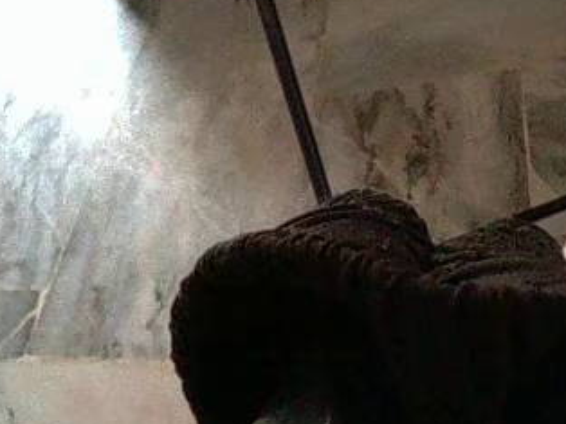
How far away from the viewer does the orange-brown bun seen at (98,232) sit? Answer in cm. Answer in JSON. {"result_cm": null}
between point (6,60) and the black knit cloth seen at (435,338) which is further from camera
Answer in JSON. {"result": "point (6,60)"}
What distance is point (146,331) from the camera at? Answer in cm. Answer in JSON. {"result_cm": 84}
